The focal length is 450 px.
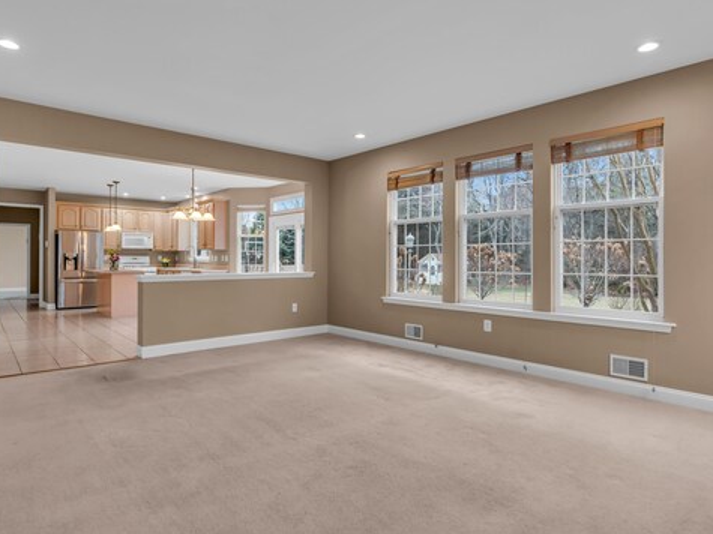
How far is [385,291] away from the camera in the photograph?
6043 millimetres

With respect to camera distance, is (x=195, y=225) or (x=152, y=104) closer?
(x=152, y=104)

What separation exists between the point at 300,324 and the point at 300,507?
459 centimetres

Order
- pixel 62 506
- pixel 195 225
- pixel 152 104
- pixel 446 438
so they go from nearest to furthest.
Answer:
pixel 62 506 → pixel 446 438 → pixel 152 104 → pixel 195 225

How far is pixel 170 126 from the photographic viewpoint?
511 cm

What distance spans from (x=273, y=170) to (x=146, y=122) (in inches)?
70.9

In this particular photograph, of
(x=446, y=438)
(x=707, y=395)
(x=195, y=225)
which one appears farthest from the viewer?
(x=195, y=225)

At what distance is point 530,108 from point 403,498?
386 centimetres

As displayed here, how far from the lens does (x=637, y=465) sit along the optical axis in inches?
102

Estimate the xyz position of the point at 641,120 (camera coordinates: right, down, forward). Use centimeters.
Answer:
(237, -122, 377)

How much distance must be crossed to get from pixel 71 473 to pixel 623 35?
4.34 meters

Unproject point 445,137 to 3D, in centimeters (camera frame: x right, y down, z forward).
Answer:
(105, -154, 534)

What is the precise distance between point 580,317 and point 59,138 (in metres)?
5.30

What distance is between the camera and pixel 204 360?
5073mm

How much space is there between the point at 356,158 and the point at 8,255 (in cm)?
1056

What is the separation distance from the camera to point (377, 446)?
2835mm

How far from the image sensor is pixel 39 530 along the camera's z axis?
6.39ft

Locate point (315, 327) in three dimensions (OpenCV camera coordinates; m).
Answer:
(-0.61, 0.91, 6.85)

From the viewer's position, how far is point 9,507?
2.11m

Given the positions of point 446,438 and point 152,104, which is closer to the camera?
point 446,438

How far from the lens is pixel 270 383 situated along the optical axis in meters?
4.21

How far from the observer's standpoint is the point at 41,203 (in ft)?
32.6

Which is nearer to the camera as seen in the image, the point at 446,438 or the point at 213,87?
the point at 446,438
